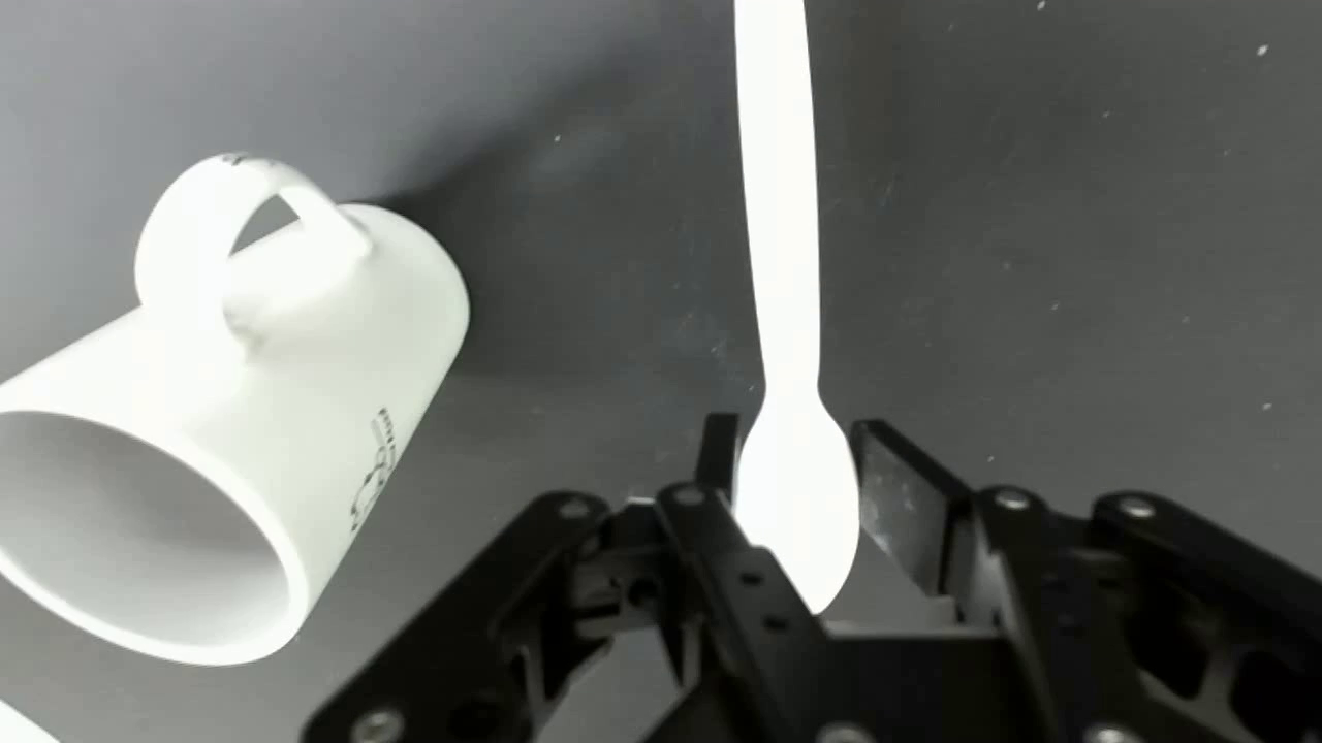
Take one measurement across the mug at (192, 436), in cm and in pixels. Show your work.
Real size ≈ 12.5 cm
Opposite edges: (78, 626), (333, 202)
Apparent size = sqrt((333 - 78)^2 + (626 - 202)^2) = 495 px
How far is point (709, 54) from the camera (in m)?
0.214
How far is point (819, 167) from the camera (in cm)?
22.7
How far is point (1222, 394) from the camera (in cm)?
24.8
